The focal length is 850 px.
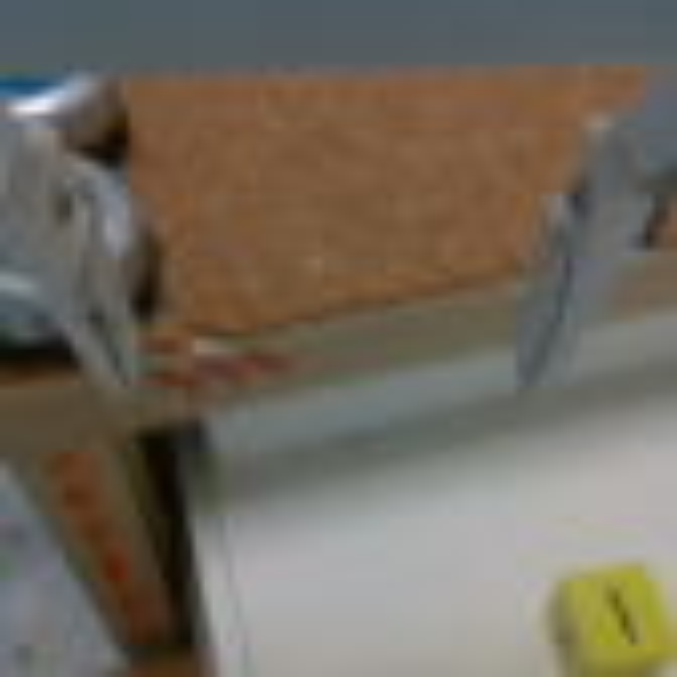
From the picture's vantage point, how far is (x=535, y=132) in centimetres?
35.5

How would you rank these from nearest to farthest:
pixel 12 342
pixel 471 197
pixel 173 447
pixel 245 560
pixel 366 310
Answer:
pixel 12 342, pixel 366 310, pixel 471 197, pixel 245 560, pixel 173 447

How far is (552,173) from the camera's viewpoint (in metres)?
0.340

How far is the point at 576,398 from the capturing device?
1.333 ft

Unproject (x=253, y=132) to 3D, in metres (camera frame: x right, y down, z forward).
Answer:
(-0.039, -0.087, 0.354)

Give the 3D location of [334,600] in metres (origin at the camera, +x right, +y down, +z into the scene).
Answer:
(-0.005, 0.107, 0.347)

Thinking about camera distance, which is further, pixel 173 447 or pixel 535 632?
pixel 173 447

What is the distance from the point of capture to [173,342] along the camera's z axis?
28.9cm

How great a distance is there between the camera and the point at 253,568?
1.166ft

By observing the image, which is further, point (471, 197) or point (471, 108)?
point (471, 108)

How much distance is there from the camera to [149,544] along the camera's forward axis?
37.6cm

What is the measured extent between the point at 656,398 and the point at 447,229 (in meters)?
0.156

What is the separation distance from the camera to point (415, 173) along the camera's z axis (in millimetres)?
340

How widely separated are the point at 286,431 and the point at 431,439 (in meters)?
0.068

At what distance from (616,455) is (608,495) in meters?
0.022

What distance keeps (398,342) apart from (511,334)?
0.048m

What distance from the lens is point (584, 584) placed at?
31.6cm

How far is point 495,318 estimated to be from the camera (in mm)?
321

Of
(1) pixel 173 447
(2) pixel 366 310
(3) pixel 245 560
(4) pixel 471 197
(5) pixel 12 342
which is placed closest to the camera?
(5) pixel 12 342

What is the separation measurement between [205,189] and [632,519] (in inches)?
9.00

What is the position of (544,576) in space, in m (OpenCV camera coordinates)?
(0.082, 0.098, 0.354)

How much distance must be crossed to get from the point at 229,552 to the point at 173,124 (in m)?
0.182

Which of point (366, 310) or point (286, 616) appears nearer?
point (366, 310)
